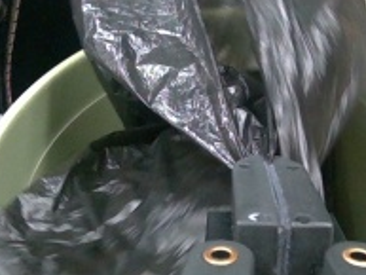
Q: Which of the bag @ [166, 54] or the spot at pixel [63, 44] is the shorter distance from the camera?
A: The bag @ [166, 54].
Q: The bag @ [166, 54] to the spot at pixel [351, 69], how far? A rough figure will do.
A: 3 inches.
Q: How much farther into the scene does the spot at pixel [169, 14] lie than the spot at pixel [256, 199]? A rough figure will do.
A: 4 inches.
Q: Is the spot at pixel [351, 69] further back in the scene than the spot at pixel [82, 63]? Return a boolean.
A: False
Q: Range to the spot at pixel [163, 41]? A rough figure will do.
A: 7 inches.
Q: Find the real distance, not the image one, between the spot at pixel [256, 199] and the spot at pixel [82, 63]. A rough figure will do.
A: 8 inches.
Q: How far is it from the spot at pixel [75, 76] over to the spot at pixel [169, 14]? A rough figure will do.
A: 4 inches.
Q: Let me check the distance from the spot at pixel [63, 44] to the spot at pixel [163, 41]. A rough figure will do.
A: 43 inches.
